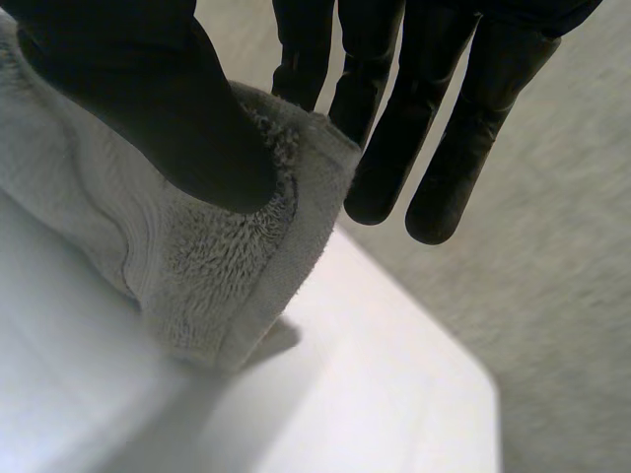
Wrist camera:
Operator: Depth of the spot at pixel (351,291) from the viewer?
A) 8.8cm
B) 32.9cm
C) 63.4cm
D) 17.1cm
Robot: C)
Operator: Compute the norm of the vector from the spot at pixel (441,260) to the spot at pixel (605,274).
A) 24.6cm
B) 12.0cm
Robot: A)
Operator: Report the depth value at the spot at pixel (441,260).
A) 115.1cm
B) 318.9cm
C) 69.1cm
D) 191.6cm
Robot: C)
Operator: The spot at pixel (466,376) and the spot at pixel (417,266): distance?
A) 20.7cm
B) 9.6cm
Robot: A)
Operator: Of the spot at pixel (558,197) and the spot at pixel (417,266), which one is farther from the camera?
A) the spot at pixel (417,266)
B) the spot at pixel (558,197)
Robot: A)
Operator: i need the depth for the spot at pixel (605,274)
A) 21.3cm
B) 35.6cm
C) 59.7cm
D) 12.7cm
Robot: C)
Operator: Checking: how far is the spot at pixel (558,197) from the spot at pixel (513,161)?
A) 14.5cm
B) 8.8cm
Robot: B)
